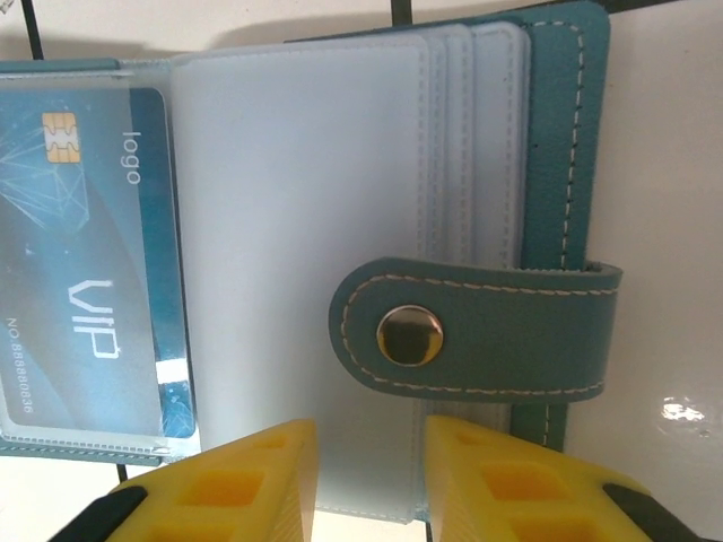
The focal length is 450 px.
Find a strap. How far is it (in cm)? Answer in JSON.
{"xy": [517, 335], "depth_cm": 6.9}
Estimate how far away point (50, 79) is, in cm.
9.8
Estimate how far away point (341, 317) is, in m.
0.073
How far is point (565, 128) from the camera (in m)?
0.073
